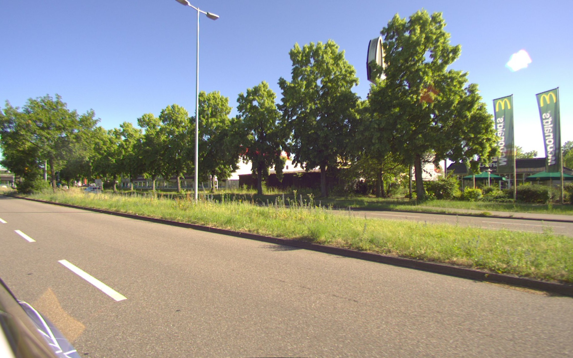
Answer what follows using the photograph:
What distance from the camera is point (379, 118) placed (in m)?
29.3

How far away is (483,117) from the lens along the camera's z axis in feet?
69.0

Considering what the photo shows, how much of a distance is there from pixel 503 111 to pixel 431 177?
28.8 feet

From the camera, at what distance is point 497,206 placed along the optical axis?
69.2ft

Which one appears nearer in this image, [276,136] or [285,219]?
[285,219]

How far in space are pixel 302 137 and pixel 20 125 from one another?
26.6m

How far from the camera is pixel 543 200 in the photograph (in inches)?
938

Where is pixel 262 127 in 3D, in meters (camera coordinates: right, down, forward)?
(-2.38, -5.93, 36.05)

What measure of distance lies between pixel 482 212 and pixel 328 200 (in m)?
14.1

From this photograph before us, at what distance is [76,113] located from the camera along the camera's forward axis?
34.4 meters

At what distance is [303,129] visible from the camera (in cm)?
2986

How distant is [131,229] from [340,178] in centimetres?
2805

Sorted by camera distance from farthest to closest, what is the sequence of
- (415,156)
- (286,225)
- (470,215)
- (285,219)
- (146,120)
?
(146,120), (415,156), (470,215), (285,219), (286,225)

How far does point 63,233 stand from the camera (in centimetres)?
967

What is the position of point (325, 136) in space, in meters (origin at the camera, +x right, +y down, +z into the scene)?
(3.90, -3.64, 26.63)

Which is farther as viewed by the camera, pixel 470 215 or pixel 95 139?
pixel 95 139

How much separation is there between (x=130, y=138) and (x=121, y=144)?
222 cm

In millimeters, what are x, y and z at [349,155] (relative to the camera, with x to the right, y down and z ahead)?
(5797, -1871, 25720)

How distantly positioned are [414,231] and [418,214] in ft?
45.6

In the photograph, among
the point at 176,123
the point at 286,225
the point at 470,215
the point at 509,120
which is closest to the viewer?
the point at 286,225

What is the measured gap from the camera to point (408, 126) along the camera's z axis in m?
23.0

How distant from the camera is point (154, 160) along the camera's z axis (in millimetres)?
50050

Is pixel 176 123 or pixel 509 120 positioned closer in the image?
pixel 509 120
